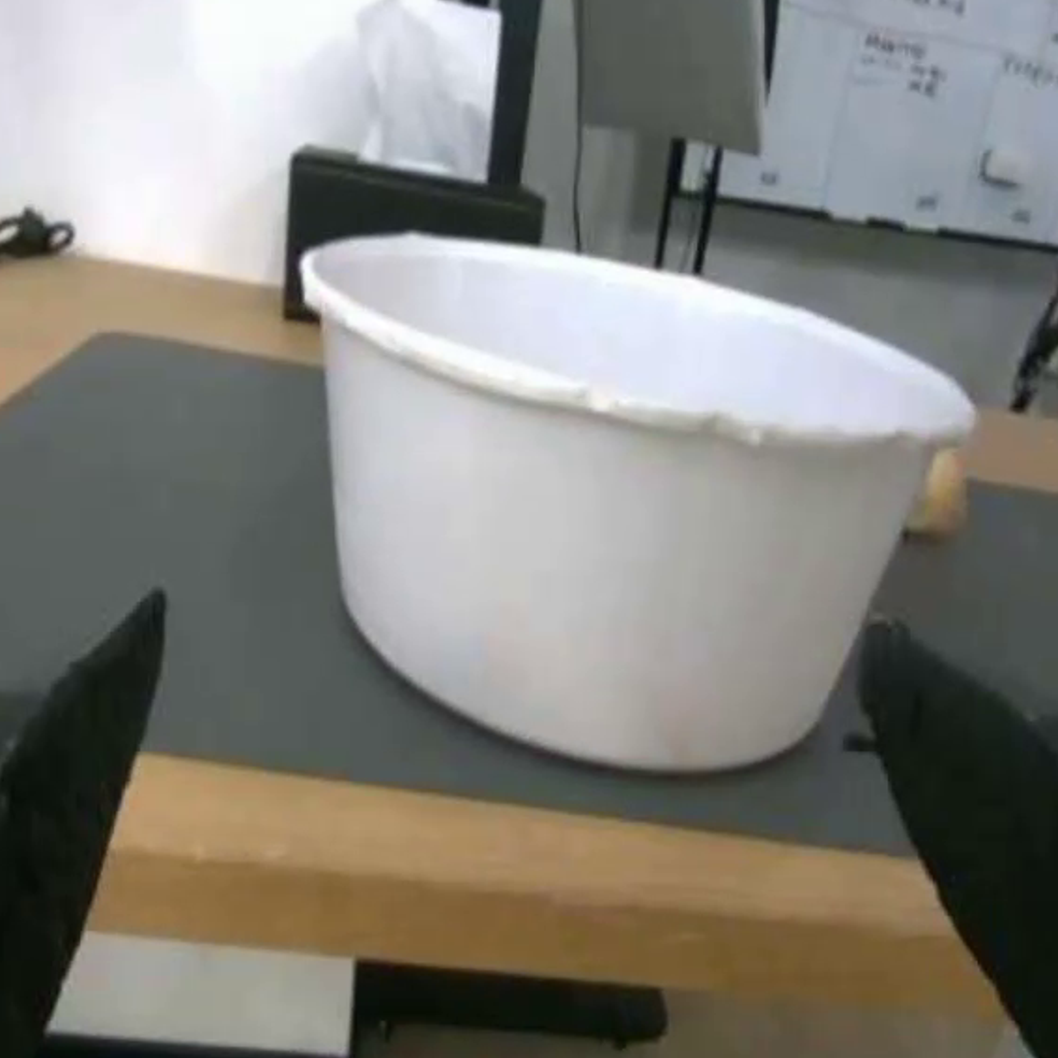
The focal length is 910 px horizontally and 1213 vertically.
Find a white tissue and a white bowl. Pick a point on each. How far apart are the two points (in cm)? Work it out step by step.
White tissue: pixel (430, 51), depth ≈ 71.9 cm
White bowl: pixel (629, 485), depth ≈ 24.5 cm
Offset in the image plane ≈ 32.6 cm
Depth offset = 71.9 - 24.5 = 47.4 cm
Total distance = √(offset in the image plane² + depth offset²) = √(32.6² + 47.4²) = 57.5 cm
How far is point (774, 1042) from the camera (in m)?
1.363
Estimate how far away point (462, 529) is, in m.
0.262
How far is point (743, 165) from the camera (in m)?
2.716
